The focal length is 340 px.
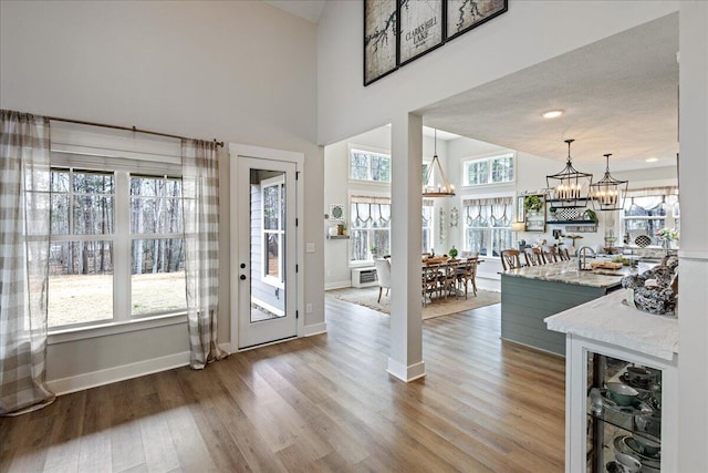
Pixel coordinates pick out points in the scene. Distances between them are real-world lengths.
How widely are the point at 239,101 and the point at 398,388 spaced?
11.8ft

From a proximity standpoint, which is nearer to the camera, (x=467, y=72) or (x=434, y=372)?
(x=467, y=72)

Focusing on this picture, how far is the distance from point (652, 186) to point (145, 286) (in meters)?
8.93

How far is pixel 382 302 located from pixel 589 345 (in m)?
5.02

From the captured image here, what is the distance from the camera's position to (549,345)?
157 inches

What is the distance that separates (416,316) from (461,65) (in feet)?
7.52

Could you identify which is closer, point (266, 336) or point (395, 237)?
point (395, 237)

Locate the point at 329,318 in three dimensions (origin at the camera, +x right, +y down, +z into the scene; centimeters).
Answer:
(-41, 134, 551)

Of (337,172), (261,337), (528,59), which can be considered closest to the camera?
(528,59)

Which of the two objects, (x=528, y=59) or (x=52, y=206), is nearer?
(x=528, y=59)

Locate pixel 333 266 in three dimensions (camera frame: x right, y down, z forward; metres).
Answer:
(-0.50, 0.73, 8.19)

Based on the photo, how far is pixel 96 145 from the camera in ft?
10.3

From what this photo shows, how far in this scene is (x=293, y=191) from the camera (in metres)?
4.45

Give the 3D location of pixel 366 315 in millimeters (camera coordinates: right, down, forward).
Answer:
(216, 1337, 5723)

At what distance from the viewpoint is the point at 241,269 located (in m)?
4.04

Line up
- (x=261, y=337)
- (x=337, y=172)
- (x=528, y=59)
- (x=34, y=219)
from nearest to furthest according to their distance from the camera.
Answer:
1. (x=528, y=59)
2. (x=34, y=219)
3. (x=261, y=337)
4. (x=337, y=172)

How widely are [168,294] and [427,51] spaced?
11.7ft

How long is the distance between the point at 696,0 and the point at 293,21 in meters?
4.26

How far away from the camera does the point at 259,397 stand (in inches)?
117

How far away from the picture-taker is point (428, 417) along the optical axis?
264 cm

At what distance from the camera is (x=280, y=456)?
2.20 metres

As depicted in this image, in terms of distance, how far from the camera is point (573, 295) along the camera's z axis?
12.6 feet

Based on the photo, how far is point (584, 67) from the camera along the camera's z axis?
2365 mm
